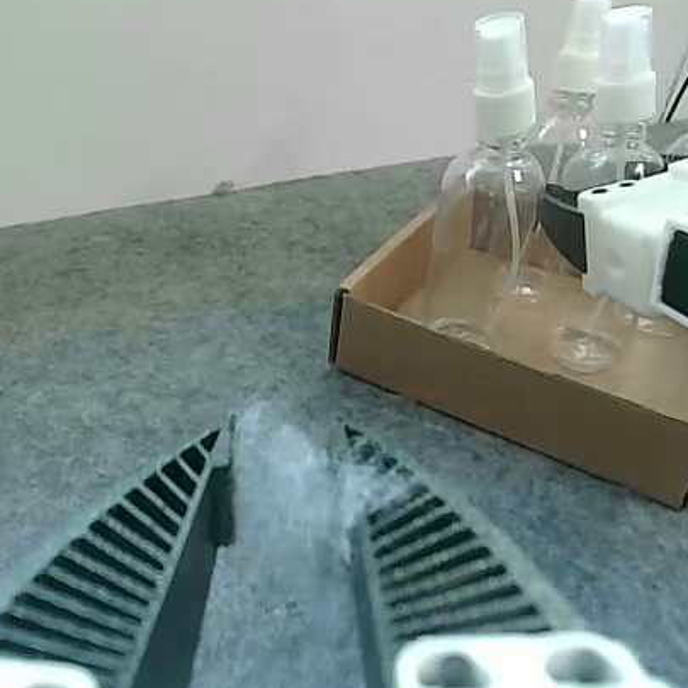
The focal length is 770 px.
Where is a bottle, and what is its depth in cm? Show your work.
Position in the image: (493, 184)
Edge pixels: (445, 172), (543, 183)
Span in the image = √((543 - 445)² + (183 - 172)²) = 99 px
Real span ≈ 3.9 cm
Depth = focal length · real span / span in the image = 770 · 3.9 / 99 = 30.3 cm
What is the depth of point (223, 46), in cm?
44.9
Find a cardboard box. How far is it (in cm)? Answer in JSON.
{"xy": [649, 423], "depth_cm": 26.7}
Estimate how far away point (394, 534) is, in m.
0.10
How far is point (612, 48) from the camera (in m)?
0.31
